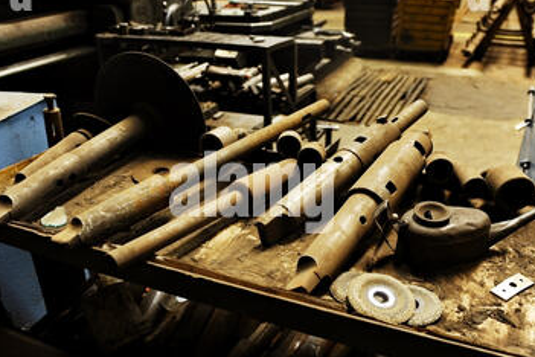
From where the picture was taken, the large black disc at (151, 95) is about 1.6 m away.
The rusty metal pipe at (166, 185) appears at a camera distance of 1.4 m.
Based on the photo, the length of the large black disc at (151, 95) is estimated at 0.3 m.
